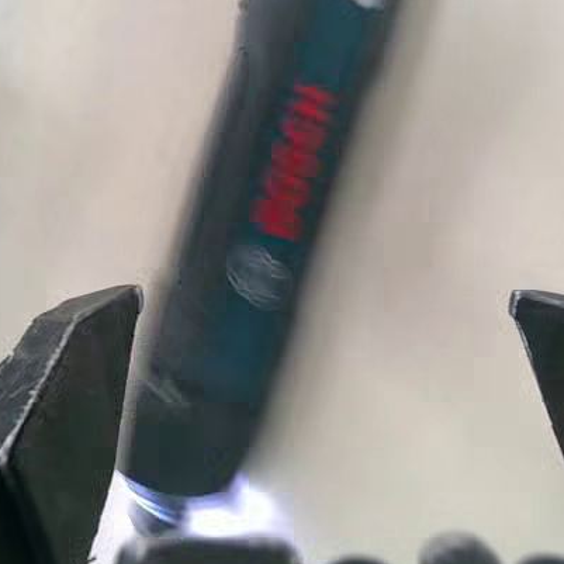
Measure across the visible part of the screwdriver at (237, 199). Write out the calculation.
Actual span ≈ 3.5 cm
Edges: (192, 184), (318, 226)
Span in pixels = sqrt((318 - 192)^2 + (226 - 184)^2) = 133 px
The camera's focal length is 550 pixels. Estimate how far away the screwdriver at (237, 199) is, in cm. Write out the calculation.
Depth = focal length * actual span / span in pixels = 550 * 3.5 / 133 = 14.5 cm
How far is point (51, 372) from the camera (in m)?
0.066
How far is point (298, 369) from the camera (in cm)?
14.5
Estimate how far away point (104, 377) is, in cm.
8.3
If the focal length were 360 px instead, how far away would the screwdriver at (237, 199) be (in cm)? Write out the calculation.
Depth = focal length * actual span / span in pixels = 360 * 3.5 / 133 = 9.5 cm
